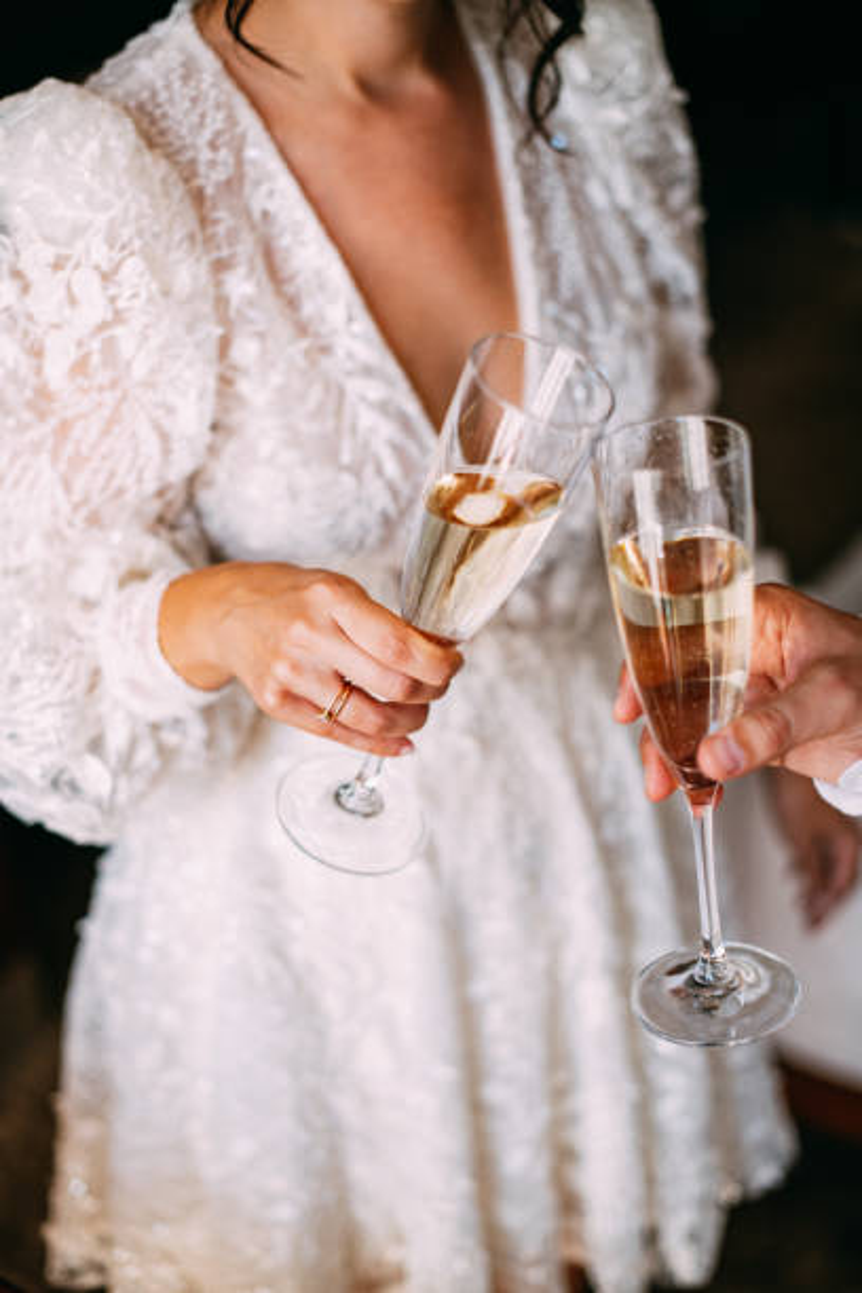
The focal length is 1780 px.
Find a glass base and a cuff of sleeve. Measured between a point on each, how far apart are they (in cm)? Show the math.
Glass base: at (717, 1002), depth ≈ 65.9 cm
Cuff of sleeve: at (144, 656), depth ≈ 72.7 cm
Gap across the image ≈ 25.7 cm
Depth gap = 72.7 - 65.9 = 6.8 cm
Total distance = sqrt(gap across the image^2 + depth gap^2) = sqrt(25.7^2 + 6.8^2) = 26.6 cm
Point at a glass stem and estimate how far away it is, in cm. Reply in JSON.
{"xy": [708, 903], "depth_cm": 65.9}
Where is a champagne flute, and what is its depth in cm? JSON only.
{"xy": [689, 683], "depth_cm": 62.2}
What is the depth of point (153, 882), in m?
0.836
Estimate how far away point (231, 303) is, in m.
0.755
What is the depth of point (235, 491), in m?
0.785
